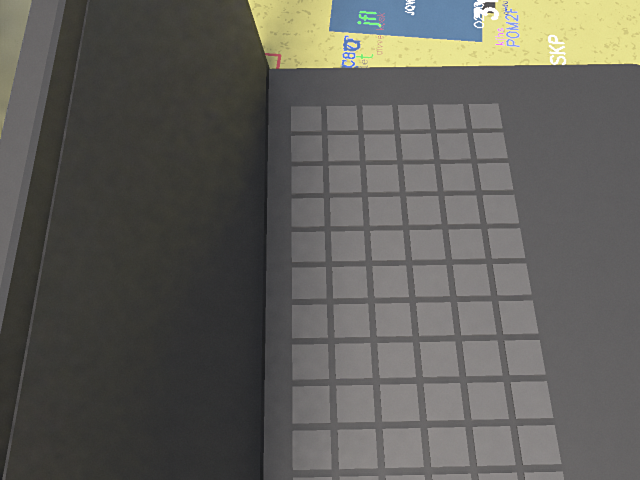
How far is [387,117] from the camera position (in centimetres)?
37.4

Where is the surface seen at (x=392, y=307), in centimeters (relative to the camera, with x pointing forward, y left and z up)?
(32.4, -3.3, -3.1)

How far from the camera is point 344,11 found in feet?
1.402

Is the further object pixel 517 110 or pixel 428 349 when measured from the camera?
pixel 517 110

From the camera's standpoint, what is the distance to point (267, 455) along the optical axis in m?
0.294

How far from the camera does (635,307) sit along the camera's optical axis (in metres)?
0.326

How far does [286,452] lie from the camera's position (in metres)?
0.295

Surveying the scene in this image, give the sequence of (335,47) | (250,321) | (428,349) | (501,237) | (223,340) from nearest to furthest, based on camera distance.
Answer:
(223,340)
(250,321)
(428,349)
(501,237)
(335,47)

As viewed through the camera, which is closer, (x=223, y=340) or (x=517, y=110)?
(x=223, y=340)

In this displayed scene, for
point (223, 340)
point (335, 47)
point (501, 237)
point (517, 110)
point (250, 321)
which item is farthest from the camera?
point (335, 47)

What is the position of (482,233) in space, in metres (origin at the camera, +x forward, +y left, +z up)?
(0.344, -0.079, 0.003)

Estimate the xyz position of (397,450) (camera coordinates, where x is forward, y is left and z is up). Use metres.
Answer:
(0.295, -0.032, -0.088)

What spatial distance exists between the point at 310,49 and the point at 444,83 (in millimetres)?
82

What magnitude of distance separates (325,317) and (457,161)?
11.0 cm

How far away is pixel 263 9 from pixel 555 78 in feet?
0.576

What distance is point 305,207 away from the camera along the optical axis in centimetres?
34.9

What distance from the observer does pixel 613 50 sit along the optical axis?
0.414 metres

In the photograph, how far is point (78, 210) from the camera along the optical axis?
14.6 centimetres

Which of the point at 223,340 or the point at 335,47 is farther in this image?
the point at 335,47

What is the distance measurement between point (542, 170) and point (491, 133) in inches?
1.28

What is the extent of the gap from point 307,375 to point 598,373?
0.128 metres

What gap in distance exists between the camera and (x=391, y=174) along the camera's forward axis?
35.8cm

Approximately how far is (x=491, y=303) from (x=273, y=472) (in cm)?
12.3
